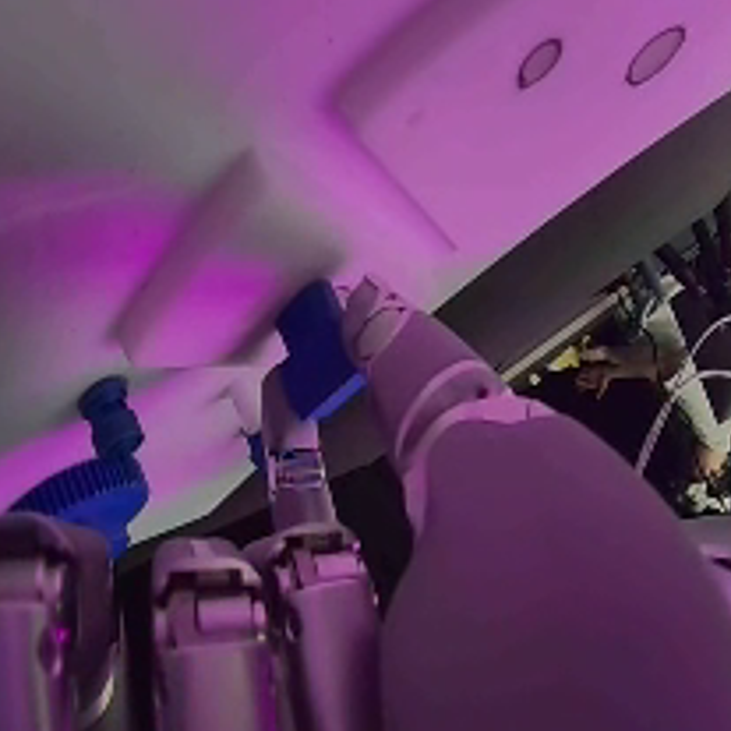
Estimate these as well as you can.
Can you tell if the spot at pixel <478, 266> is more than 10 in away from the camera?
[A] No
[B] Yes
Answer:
[A] No
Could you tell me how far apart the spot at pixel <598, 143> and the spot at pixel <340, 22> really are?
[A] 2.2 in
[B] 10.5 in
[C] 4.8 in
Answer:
[C] 4.8 in
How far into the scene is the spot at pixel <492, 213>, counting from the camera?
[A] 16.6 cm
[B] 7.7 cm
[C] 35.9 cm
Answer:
[A] 16.6 cm
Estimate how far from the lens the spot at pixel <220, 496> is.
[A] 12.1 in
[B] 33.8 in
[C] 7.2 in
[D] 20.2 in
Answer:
[A] 12.1 in
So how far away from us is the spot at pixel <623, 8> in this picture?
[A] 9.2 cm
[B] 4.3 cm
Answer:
[A] 9.2 cm
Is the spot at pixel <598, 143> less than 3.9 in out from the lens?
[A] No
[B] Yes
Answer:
[A] No
